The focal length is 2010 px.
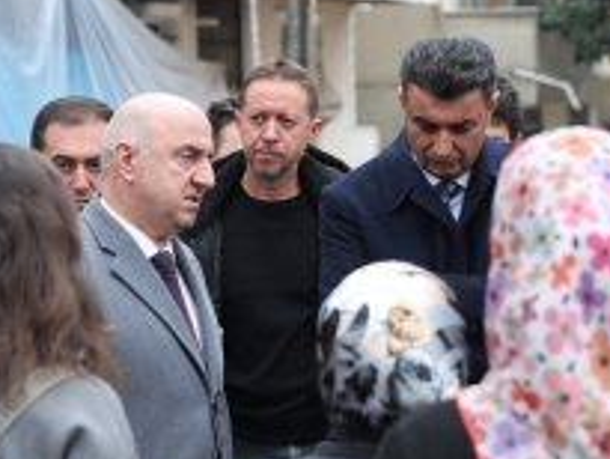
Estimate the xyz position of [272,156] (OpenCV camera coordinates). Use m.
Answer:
(-0.10, -0.22, 6.22)

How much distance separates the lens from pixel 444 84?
564 cm

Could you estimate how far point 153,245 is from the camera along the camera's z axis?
5.09 meters

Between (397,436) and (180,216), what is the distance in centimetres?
243

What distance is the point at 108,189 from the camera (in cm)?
519

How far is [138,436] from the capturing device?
475 cm

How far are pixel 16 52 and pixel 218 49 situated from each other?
9976 millimetres

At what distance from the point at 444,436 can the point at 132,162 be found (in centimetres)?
255

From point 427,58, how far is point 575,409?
314cm

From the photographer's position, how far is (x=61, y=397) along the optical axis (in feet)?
10.8

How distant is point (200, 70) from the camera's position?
1495cm

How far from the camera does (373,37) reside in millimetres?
28415

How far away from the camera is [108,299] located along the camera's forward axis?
4.88 m

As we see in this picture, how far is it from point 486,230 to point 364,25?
2292 cm

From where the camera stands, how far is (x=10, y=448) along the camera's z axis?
325cm

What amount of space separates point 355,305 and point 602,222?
0.52 m

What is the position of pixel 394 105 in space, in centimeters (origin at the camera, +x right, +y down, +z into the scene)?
(122, -169, 2773)

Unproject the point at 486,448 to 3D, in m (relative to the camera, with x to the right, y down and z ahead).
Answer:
(0.24, 0.29, 2.68)
